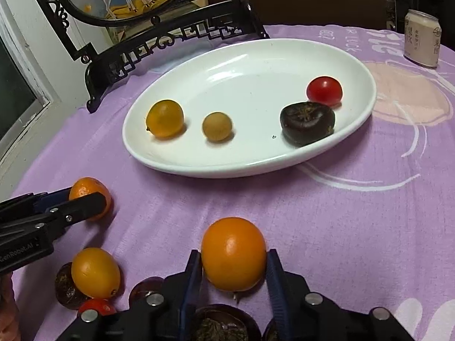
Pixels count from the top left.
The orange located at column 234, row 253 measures 33mm across.
